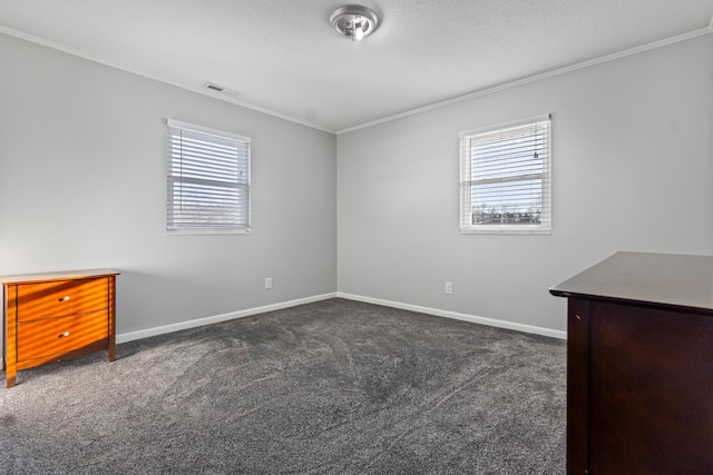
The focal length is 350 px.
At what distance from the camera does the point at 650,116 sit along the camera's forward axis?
8.82 ft

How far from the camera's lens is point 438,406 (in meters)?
1.94

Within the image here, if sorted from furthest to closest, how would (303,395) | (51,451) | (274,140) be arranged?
(274,140) → (303,395) → (51,451)

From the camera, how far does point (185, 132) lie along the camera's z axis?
342 cm

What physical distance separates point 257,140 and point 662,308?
3.91 metres

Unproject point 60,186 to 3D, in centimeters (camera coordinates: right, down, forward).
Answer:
(-226, -39, 271)

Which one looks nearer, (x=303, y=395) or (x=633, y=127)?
(x=303, y=395)

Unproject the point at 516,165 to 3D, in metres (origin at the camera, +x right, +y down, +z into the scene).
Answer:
(1.53, -0.69, 3.39)

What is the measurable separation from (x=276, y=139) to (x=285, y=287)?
179 cm

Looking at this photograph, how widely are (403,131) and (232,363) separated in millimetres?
3107

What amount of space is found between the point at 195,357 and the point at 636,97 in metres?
3.93

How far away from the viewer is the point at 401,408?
75.4 inches

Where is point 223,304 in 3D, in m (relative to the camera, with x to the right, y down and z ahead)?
(-1.40, 0.70, 3.73)

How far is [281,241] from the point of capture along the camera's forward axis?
428 cm

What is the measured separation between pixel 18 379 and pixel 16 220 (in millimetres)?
1093

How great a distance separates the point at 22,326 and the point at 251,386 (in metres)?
1.46

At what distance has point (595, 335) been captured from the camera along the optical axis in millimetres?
839

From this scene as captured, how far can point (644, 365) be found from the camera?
30.7 inches

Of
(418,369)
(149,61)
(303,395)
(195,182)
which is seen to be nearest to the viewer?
(303,395)

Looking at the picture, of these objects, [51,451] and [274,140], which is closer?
[51,451]

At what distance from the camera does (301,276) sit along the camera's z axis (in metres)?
4.52

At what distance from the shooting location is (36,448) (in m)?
1.56

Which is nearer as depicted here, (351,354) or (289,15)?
(289,15)
